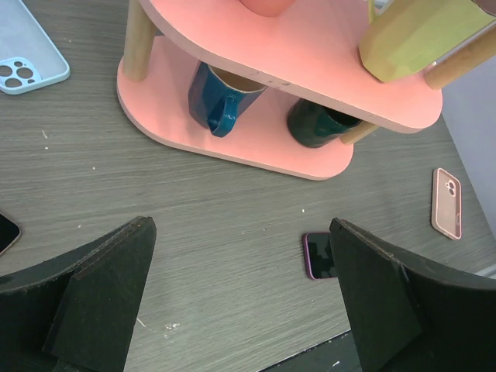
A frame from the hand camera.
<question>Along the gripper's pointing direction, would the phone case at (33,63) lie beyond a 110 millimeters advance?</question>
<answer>yep</answer>
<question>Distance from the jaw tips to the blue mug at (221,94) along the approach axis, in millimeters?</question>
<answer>208 millimeters</answer>
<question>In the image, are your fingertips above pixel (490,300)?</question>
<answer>yep</answer>
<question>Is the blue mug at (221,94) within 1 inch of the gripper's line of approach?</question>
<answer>nope</answer>
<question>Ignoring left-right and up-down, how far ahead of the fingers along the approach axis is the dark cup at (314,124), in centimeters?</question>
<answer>26.6 centimeters</answer>
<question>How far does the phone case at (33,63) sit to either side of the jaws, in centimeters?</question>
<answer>left: 26.0 centimeters</answer>
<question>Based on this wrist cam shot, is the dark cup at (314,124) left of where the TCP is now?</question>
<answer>nope</answer>
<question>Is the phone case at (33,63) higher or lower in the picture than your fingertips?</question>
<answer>higher</answer>
